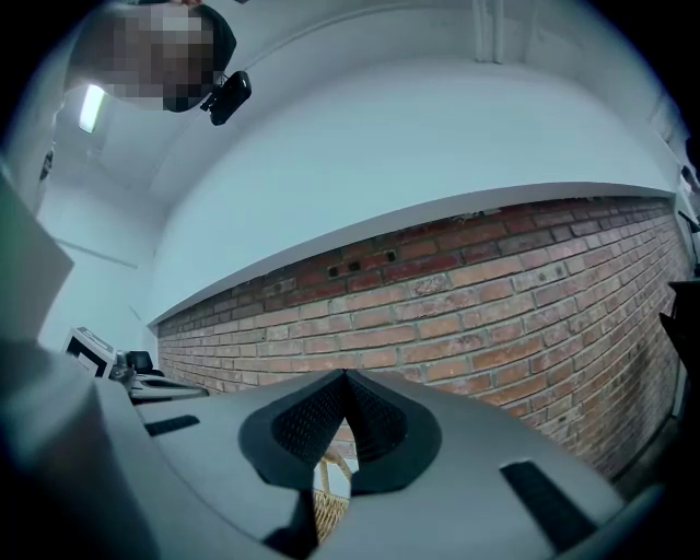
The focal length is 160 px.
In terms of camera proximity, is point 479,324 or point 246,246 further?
point 246,246

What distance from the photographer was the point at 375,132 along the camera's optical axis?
1.494ft

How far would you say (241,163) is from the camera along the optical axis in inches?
31.07

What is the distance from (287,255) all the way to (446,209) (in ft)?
1.567

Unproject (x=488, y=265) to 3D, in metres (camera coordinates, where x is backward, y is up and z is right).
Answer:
(-0.388, 0.061, 0.398)

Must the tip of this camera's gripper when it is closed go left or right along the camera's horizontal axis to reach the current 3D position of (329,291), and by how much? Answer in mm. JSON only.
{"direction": "left", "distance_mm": 54}

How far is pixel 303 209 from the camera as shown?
18.62 inches

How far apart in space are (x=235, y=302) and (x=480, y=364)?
0.961 meters

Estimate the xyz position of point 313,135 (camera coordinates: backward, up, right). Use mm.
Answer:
(-578, 674, -155)

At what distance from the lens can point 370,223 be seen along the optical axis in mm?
408

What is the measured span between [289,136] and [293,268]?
28.18 inches

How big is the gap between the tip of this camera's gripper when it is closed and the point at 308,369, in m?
0.468

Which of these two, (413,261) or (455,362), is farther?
(413,261)

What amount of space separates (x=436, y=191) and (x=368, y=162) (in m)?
0.231

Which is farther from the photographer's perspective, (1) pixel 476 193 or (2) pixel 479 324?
(2) pixel 479 324

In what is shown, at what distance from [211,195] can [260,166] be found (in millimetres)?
524

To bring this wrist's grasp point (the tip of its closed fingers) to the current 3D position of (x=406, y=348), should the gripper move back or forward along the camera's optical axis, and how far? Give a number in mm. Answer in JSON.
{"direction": "forward", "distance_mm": 316}

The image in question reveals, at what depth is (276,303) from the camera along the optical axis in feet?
1.998

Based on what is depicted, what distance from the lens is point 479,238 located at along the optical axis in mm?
409

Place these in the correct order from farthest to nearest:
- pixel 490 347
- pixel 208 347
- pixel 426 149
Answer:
pixel 208 347 → pixel 426 149 → pixel 490 347

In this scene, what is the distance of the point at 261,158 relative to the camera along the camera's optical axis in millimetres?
692

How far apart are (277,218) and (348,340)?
18.06 inches

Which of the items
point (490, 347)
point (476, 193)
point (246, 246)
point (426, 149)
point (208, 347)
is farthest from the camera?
point (208, 347)

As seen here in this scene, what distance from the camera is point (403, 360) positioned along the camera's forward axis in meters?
0.418

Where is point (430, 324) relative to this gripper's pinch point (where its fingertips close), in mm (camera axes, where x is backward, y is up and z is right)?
(-308, -48, 228)

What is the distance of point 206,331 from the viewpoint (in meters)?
0.763

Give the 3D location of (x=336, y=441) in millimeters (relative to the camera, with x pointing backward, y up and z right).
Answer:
(-415, -493, -38)
